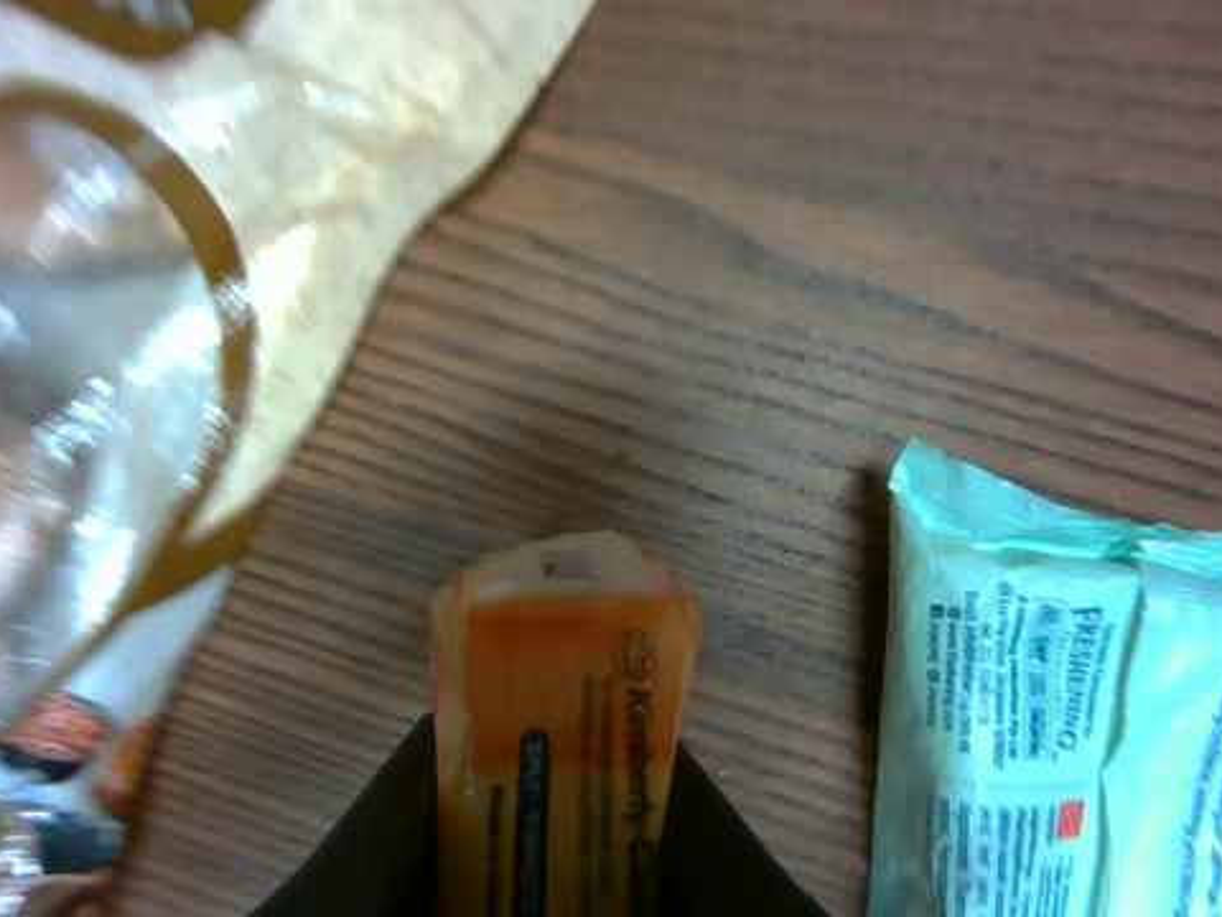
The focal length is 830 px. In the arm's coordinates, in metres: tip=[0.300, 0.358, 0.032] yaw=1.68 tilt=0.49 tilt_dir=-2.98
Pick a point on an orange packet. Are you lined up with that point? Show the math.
Orange packet: at (563, 622)
Spot straight below the gripper: (551, 758)
Gap right in the image ≈ 0.002 m
Gap up in the image ≈ 0.019 m
Image right, in the arm's axes = (cos(yaw), sin(yaw)) = (cos(1.68), sin(1.68)) = (-0.109, 0.994)
Image up, in the arm's axes = (-sin(yaw), cos(yaw)) = (-0.994, -0.109)
Move = gap right × image right + gap up × image up = 0.002 × (-0.109, 0.994) + 0.019 × (-0.994, -0.109) = (-0.019, 0.000) m
Goal = tip + move = (0.300, 0.358) + (-0.019, 0.000) = (0.281, 0.358) m
Length of the move = √((-0.019)² + 0.000²) = 0.019 m
Lined up (within 0.02 m)? 0.019 < 0.02, so yes
